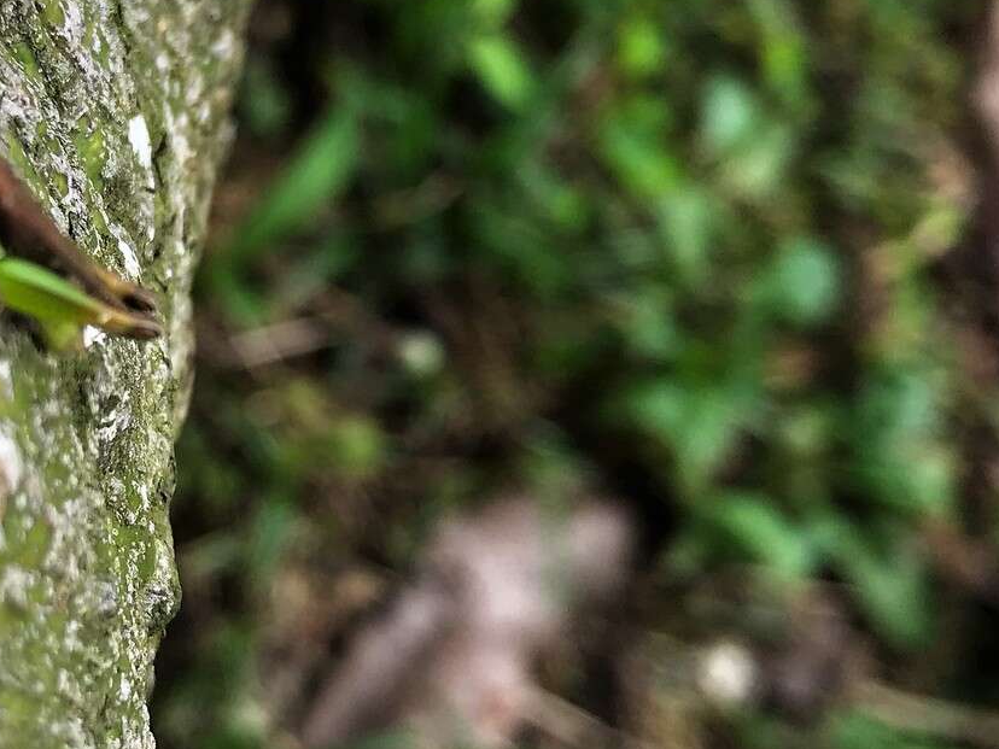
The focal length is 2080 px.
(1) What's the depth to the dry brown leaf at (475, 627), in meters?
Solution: 0.383
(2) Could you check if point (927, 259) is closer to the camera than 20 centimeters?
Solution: No.
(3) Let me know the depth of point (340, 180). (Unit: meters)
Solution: 0.396
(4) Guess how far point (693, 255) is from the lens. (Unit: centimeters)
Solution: 39.6
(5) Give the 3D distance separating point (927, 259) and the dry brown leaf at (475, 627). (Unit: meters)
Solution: 0.124
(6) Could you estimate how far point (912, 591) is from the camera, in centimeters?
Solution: 39.7
